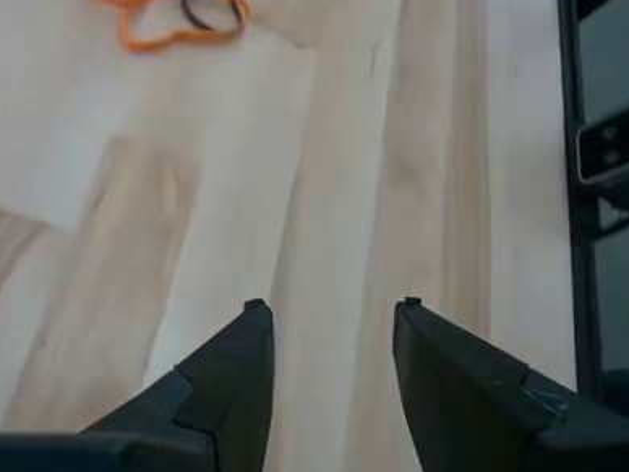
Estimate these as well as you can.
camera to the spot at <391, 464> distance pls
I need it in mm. 238 millimetres.
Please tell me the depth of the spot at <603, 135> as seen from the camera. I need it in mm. 337 millimetres.
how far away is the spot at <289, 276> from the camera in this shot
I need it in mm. 244 millimetres.
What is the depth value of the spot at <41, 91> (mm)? 218 millimetres.
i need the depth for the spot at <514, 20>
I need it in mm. 389 millimetres.
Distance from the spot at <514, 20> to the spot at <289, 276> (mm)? 278 millimetres.
